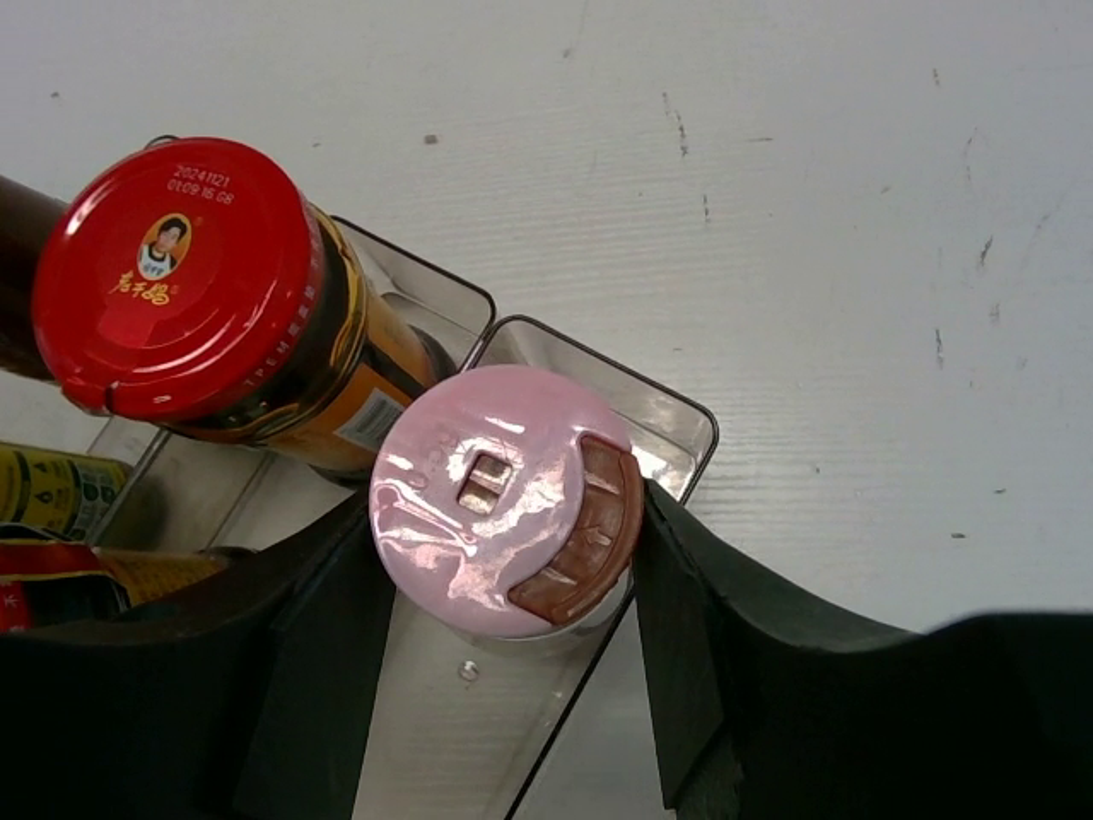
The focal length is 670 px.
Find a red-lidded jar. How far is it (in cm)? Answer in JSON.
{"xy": [207, 308], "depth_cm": 13.6}
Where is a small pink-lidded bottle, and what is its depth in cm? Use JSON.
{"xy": [506, 496], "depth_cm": 11.2}
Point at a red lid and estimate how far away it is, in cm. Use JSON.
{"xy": [180, 281], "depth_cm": 13.9}
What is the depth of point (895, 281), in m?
0.255
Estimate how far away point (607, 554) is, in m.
0.112
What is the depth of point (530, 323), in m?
0.209
